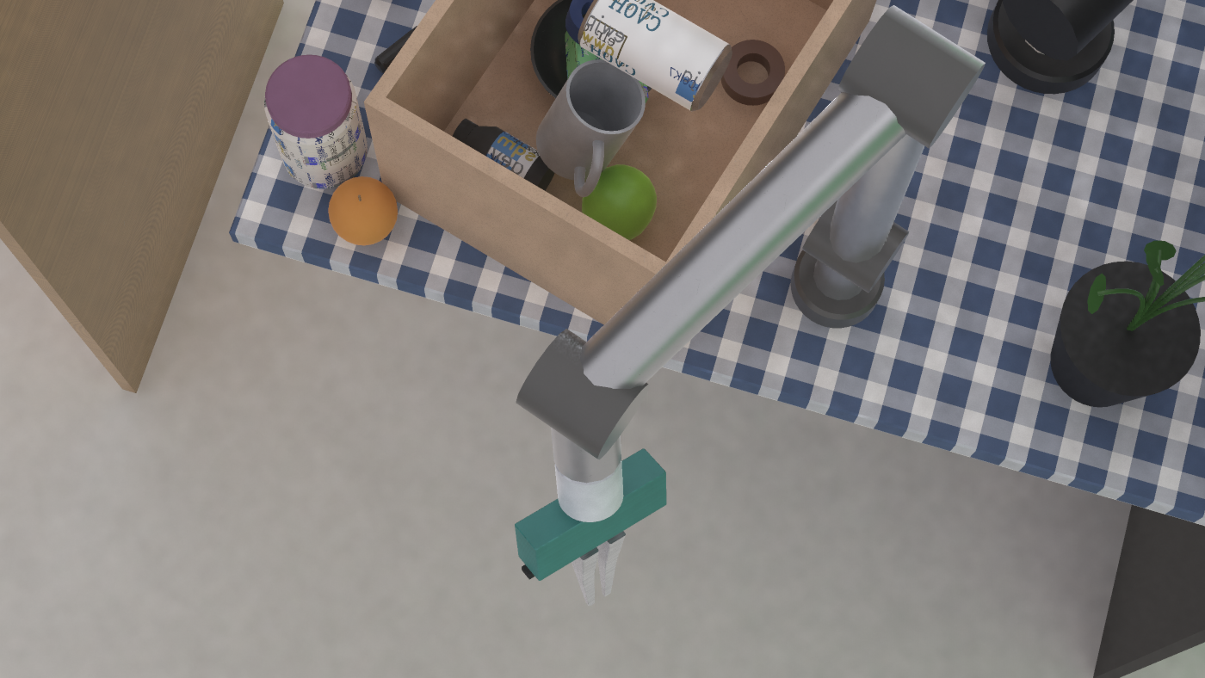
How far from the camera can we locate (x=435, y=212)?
1814mm

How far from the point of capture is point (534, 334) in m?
2.72

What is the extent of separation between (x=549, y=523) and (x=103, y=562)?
1331 millimetres

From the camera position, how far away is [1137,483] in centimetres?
179.9

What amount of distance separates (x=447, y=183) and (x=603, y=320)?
0.675ft

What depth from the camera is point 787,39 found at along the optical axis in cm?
191.1

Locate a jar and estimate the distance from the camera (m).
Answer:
(316, 121), 1.731 m

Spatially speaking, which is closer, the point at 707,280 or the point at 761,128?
the point at 707,280

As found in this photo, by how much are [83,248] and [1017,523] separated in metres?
1.27

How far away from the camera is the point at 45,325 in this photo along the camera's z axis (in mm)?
2701

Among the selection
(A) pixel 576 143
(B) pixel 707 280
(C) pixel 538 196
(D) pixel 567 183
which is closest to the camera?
(B) pixel 707 280

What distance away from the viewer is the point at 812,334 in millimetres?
1831

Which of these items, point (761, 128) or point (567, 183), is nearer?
point (761, 128)

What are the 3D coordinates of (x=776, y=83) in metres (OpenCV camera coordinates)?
(0.166, -0.243, 1.877)

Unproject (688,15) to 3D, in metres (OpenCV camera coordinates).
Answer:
(0.083, -0.315, 1.915)

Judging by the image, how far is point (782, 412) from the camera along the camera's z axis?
106.05 inches

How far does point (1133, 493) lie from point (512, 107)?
0.68 meters

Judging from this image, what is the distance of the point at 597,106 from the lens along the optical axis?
5.906 ft
